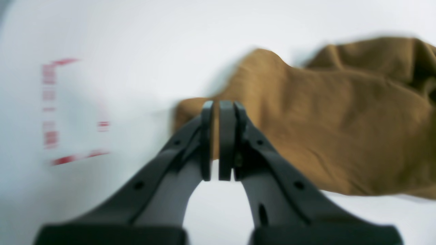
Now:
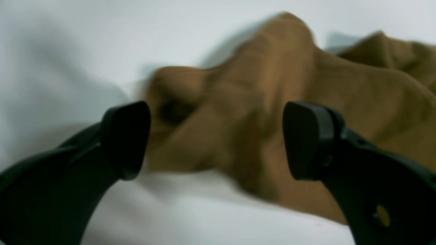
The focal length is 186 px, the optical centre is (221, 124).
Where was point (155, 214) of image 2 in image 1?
hidden
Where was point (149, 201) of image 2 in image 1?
hidden
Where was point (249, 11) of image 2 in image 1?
[299, 34]
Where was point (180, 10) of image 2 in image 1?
[251, 34]
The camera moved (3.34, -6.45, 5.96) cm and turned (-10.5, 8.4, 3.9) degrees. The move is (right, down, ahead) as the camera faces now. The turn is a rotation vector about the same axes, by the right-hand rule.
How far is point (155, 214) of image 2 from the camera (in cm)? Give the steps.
Match in image 1: hidden, so can't triangulate
Depth ≈ 15.5 cm
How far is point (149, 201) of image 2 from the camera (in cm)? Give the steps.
Match in image 1: hidden, so can't triangulate
Depth ≈ 15.6 cm
